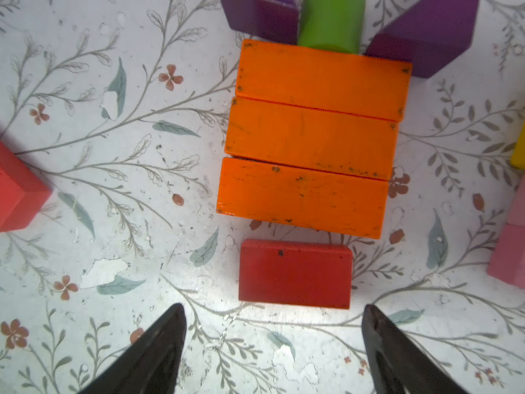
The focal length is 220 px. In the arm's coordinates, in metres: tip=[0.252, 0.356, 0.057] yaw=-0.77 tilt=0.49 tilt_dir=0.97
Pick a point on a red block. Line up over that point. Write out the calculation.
Red block: at (288, 273)
Spot straight below the gripper: (279, 295)
Gap right in the picture ~ 0.006 m
Gap up in the picture ~ 0.011 m
Picture right, in the arm's axes = (cos(yaw), sin(yaw)) = (cos(-0.77), sin(-0.77)) = (0.718, -0.696)
Picture up, in the arm's axes = (-sin(yaw), cos(yaw)) = (0.696, 0.718)
Move = gap right * picture right + gap up * picture up = 0.006 * (0.718, -0.696) + 0.011 * (0.696, 0.718) = (0.012, 0.004) m
New position = tip + move = (0.252, 0.356) + (0.012, 0.004) = (0.264, 0.360) m
Length of the move = sqrt(0.012**2 + 0.004**2) = 0.013 m
Lined up to begin with (within 0.02 m)? 0.013 < 0.02, so yes
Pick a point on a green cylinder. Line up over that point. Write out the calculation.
Green cylinder: at (330, 30)
Spot straight below the gripper: (279, 295)
Gap right in the picture ~ 0.026 m
Gap up in the picture ~ 0.128 m
Picture right, in the arm's axes = (cos(yaw), sin(yaw)) = (cos(-0.77), sin(-0.77)) = (0.718, -0.696)
Picture up, in the arm's axes = (-sin(yaw), cos(yaw)) = (0.696, 0.718)
Move = gap right * picture right + gap up * picture up = 0.026 * (0.718, -0.696) + 0.128 * (0.696, 0.718) = (0.108, 0.074) m
New position = tip + move = (0.252, 0.356) + (0.108, 0.074) = (0.360, 0.430) m
Length of the move = sqrt(0.108**2 + 0.074**2) = 0.131 m
Lined up to begin with (within 0.02 m)? 0.131 >= 0.02, so no
